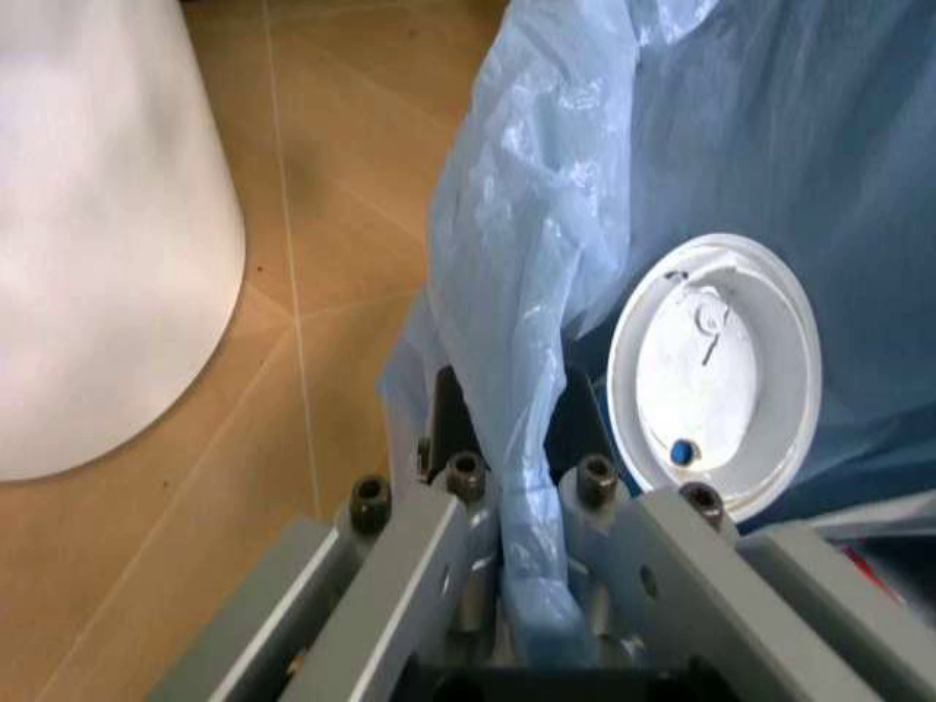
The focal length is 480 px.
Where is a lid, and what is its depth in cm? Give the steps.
Position in the image: (712, 361)
Opposite edges: (615, 336), (818, 405)
Size in pixels = sqrt((818 - 615)^2 + (405 - 336)^2) = 214 px
True size ≈ 8.4 cm
Depth = focal length * true size / size in pixels = 480 * 8.4 / 214 = 18.8 cm
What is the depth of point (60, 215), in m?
0.288
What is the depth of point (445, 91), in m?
0.657
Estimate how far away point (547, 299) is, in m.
0.100
